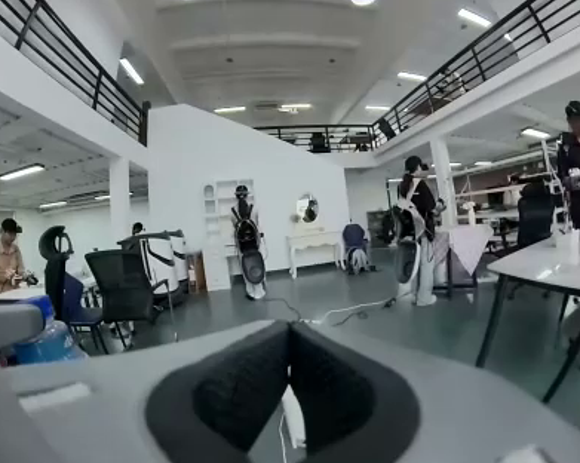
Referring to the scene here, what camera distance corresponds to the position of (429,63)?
17.856 feet

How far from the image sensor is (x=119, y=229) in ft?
9.94

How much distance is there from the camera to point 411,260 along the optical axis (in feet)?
7.06

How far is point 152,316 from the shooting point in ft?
5.23

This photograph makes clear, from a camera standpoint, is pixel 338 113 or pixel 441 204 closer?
pixel 441 204

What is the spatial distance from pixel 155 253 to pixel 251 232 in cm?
137.8

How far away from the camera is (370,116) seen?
9.21 meters

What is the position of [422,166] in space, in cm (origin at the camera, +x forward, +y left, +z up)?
(211.0, -140.4, 66.6)

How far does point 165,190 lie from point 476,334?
4872mm

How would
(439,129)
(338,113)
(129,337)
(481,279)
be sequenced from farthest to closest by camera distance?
1. (338,113)
2. (439,129)
3. (481,279)
4. (129,337)

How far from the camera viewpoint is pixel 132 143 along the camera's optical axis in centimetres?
330.2

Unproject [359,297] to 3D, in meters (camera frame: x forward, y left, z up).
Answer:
(2.732, -0.875, -0.842)

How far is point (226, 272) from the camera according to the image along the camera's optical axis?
3750 mm

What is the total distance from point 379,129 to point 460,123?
354.8 cm

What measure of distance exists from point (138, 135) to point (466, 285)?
19.802ft

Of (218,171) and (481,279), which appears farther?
(218,171)

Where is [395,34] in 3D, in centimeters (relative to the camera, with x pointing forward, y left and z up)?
(433.8, -282.9, 517.2)

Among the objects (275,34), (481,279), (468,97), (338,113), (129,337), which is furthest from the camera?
(338,113)

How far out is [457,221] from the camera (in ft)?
13.24

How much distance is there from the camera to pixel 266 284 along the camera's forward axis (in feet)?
12.63

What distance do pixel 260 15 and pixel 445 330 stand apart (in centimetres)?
708.9

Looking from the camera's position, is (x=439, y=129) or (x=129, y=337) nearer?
(x=129, y=337)

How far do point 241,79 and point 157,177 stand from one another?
16.625 feet
